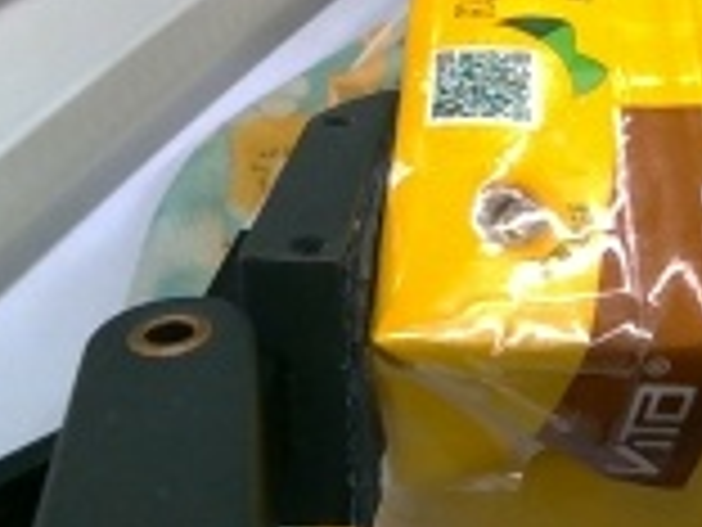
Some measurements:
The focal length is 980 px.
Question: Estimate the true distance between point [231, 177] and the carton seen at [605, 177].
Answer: 20.3 centimeters

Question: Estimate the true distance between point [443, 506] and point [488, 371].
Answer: 2.2 centimeters

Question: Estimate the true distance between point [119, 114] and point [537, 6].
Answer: 23.2 centimeters

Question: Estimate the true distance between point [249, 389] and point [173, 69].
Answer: 26.9 centimeters

